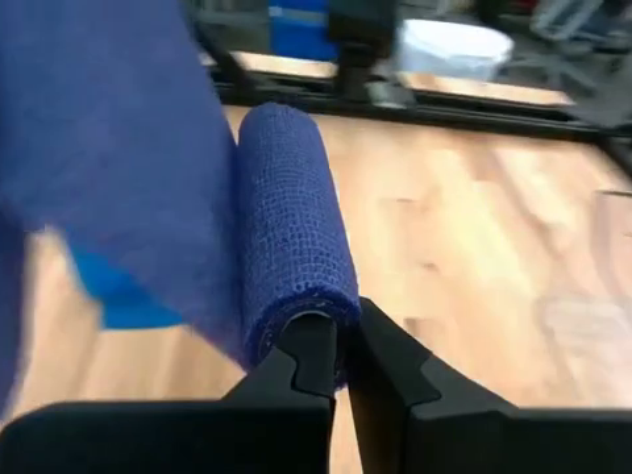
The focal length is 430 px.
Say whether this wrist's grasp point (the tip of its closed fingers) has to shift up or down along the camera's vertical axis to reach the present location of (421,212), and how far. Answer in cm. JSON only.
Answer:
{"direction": "up", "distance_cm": 4.4}

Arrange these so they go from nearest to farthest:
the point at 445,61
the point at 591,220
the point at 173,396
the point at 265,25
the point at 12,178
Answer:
the point at 12,178 → the point at 173,396 → the point at 591,220 → the point at 445,61 → the point at 265,25

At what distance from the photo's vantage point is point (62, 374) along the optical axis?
10.26 inches

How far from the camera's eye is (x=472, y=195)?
47.8 cm

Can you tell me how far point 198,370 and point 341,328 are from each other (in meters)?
0.217

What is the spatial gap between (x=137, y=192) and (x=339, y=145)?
41.8cm

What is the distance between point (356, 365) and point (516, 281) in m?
0.349

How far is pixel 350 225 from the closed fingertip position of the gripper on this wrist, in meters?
0.302

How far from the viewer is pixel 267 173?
0.126 meters

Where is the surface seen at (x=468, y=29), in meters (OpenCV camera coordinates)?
(0.648, -0.888, 1.839)

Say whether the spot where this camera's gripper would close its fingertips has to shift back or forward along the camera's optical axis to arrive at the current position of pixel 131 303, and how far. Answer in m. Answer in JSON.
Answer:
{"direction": "forward", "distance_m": 0.195}

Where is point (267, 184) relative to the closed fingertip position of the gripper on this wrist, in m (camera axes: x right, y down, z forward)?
(-0.020, -0.034, 0.013)

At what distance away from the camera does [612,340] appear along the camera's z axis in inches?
13.99

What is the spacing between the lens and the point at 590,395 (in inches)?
12.33

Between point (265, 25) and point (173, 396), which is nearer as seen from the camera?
point (173, 396)

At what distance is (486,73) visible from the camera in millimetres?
1761

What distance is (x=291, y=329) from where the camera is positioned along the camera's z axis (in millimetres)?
82

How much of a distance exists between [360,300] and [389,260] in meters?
0.286

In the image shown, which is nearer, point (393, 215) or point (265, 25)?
point (393, 215)

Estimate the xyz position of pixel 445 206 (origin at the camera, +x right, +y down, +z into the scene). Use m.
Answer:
(0.137, -0.033, 0.456)

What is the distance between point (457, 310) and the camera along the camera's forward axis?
1.156 feet

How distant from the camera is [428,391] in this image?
2.42 inches

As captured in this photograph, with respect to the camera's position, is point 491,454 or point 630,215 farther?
point 630,215

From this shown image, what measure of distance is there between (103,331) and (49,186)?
217 millimetres

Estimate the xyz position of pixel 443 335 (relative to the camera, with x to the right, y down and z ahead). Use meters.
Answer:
(0.098, 0.076, 0.332)

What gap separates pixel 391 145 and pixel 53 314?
15.91 inches

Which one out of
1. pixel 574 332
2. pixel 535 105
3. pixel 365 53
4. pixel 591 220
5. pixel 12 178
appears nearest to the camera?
pixel 12 178
